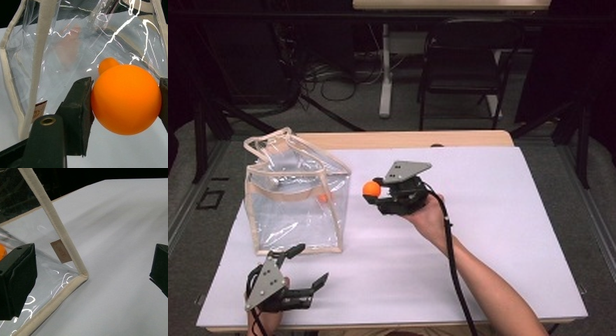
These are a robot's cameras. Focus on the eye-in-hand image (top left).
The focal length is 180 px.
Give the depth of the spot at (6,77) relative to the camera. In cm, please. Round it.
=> The spot at (6,77) sits about 30 centimeters away.
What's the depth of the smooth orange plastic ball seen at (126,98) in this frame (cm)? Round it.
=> It's 8 centimeters away.
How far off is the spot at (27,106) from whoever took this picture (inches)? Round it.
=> About 11 inches.
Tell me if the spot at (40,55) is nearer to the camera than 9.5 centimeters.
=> no
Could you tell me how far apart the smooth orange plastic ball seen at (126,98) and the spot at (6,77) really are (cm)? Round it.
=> About 27 centimeters apart.
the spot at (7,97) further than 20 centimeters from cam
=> yes
